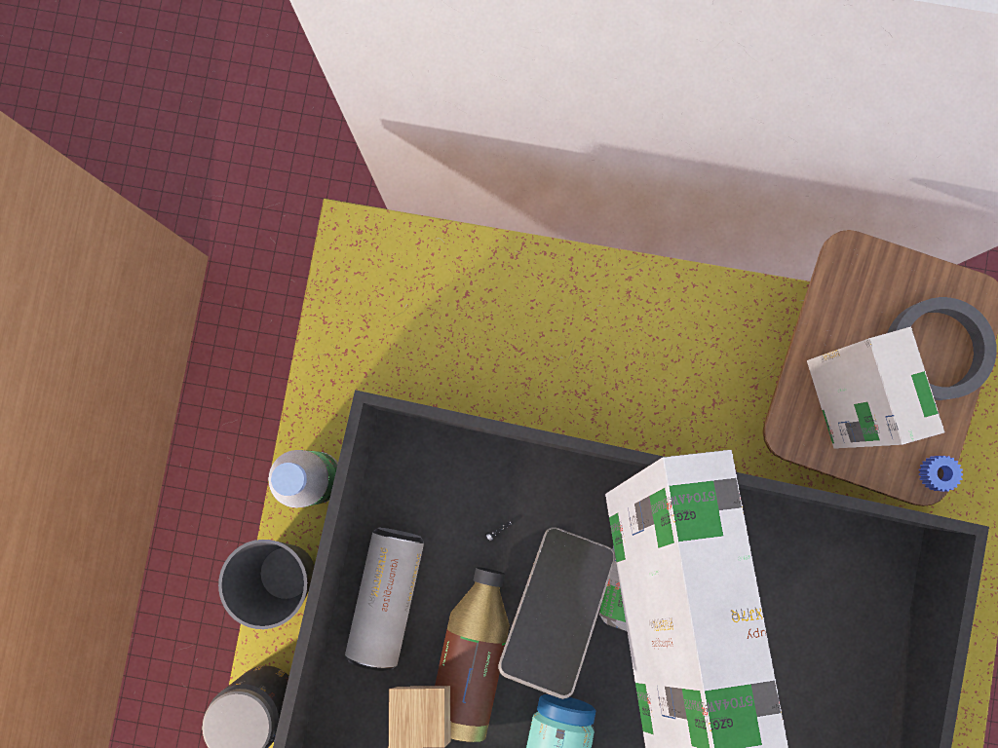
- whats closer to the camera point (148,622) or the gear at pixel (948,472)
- That would be the gear at pixel (948,472).
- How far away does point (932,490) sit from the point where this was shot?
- Approximately 990mm.
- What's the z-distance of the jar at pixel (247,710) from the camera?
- It's 934mm away.
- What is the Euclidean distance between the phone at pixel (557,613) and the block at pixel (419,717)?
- The distance is about 158mm.
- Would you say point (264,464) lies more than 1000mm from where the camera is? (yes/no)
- Yes.
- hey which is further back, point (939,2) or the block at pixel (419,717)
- The block at pixel (419,717) is the farther one.
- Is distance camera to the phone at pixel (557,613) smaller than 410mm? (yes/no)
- No.
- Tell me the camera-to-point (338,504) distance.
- Estimated at 946mm.
